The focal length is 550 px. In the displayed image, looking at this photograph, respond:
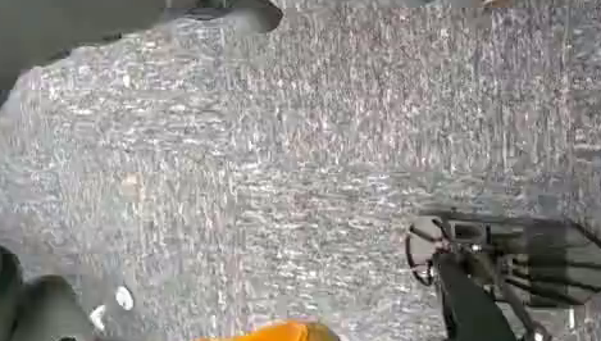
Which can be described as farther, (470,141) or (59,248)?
(59,248)

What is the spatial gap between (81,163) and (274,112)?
48.5 cm

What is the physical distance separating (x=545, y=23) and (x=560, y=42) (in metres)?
0.026

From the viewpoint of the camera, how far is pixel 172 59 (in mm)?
888

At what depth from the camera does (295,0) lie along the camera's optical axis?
2.396ft

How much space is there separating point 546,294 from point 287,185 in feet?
1.237

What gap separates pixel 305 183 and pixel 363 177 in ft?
0.315

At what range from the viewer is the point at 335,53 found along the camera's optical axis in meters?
0.714

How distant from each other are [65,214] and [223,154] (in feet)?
1.529

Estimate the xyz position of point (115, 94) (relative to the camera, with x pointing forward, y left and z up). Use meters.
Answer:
(0.986, 0.321, 0.136)

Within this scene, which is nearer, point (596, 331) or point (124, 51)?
point (596, 331)

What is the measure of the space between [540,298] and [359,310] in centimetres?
26.3

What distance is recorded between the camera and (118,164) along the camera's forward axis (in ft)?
3.352

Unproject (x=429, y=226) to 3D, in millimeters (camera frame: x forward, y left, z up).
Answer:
(678, -162, -69)

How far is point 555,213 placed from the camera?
59.7cm

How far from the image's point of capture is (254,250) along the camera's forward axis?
880 millimetres

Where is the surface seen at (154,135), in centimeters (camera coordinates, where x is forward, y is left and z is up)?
(95.0, 24.4, 6.1)

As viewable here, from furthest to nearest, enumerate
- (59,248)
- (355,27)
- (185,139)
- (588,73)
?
(59,248) → (185,139) → (355,27) → (588,73)

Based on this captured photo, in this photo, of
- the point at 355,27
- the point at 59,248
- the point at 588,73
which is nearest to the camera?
the point at 588,73

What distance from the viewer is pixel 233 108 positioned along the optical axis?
2.741 feet

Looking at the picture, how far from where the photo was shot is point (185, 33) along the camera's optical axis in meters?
0.861

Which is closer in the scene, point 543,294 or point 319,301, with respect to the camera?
point 543,294

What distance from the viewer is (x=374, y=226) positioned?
740mm
